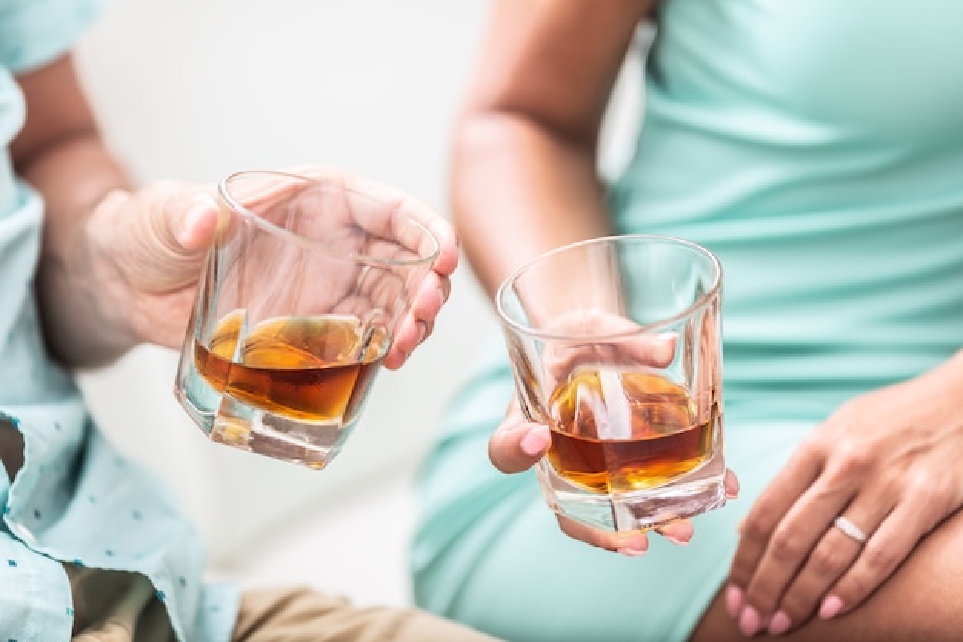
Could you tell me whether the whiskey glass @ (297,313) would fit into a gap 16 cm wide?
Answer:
yes
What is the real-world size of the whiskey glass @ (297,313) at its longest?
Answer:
10.2 cm
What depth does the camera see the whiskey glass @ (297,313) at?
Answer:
82.4 cm
